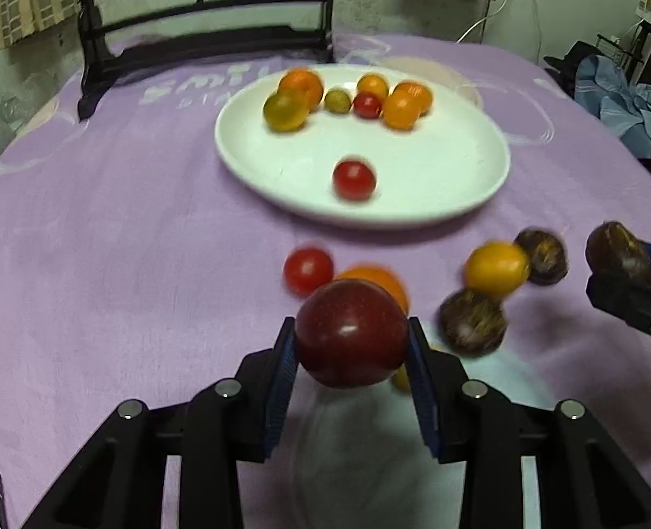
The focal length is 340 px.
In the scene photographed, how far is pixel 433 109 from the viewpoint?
1.073ft

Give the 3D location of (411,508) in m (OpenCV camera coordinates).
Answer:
(0.038, 0.119, 0.127)

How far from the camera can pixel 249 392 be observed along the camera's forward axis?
0.270 feet

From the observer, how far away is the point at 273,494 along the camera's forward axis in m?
0.131

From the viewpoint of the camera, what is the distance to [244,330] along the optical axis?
0.599 feet

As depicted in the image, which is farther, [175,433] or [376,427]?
[376,427]

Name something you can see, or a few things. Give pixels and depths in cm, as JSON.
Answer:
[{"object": "white plate", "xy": [404, 188], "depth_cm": 25.2}, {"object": "red tomato", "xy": [308, 269], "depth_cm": 18.2}, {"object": "dark red plum", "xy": [351, 331], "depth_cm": 9.5}, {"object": "yellow fruit", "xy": [496, 268], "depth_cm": 18.0}]

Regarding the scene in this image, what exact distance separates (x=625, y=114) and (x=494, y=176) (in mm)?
970

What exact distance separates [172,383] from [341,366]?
0.114 m

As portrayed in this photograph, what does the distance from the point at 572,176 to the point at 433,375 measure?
1.087 feet

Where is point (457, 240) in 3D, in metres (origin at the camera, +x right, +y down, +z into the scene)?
(0.095, -0.017, 0.230)

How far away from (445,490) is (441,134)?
0.306m

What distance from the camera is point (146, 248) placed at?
21.1cm

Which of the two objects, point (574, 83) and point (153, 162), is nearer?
point (153, 162)

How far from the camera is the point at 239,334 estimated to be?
0.594ft

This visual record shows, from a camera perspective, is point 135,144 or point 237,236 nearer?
point 237,236

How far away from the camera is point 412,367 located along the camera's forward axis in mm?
101

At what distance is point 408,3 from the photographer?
81.9 centimetres
